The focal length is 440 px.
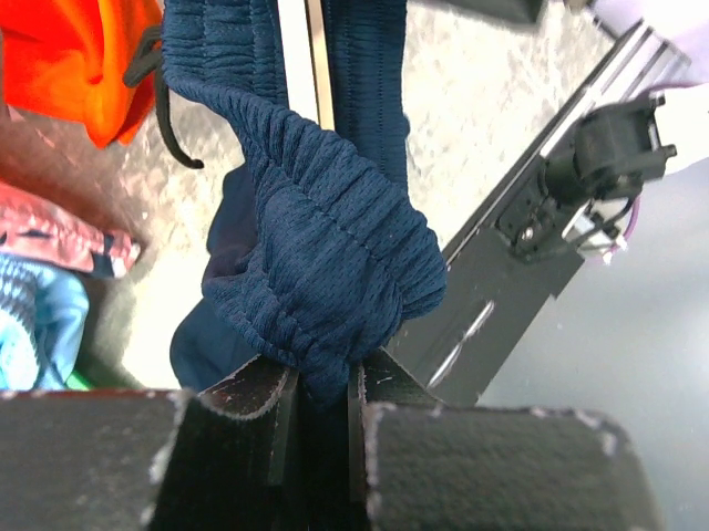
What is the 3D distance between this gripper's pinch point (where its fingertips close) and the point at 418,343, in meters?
0.332

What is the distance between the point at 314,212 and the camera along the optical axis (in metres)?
0.106

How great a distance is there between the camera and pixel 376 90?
14.6 centimetres

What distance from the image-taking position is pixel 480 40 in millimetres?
545

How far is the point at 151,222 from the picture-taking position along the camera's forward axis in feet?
1.434

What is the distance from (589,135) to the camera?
40.8cm

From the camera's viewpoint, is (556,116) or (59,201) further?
(556,116)

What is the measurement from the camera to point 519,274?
0.500 m

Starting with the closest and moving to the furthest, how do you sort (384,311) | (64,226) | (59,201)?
(384,311) → (64,226) → (59,201)

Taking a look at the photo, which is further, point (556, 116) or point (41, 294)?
point (556, 116)

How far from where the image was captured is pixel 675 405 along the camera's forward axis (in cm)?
51.2

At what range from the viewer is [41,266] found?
1.033 ft

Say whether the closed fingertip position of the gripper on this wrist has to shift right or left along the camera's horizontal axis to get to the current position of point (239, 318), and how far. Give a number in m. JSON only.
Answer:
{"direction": "left", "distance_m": 0.023}

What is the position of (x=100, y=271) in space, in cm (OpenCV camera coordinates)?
(-21.2, 0.3, 36.1)

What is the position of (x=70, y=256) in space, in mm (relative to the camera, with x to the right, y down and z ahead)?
(-214, -9, 324)

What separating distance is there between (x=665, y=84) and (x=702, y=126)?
0.298m

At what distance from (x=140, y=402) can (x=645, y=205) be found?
65.7cm

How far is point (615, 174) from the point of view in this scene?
0.394 m

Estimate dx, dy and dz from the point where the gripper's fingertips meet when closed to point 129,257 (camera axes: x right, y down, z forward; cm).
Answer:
(-19.5, -2.8, 23.8)

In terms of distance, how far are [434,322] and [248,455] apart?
1.462 ft

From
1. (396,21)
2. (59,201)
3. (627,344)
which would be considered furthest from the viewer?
(627,344)

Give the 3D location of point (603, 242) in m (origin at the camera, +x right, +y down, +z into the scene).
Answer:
(0.306, -0.031, 0.525)

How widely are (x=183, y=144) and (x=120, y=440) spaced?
475 mm

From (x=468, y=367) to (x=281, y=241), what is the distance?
16.13 inches

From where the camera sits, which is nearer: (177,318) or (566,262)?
(177,318)

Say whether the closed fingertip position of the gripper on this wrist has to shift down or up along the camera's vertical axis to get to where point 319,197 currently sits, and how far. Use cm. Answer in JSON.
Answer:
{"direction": "up", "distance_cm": 3.5}

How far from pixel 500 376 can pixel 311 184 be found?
1.412 feet
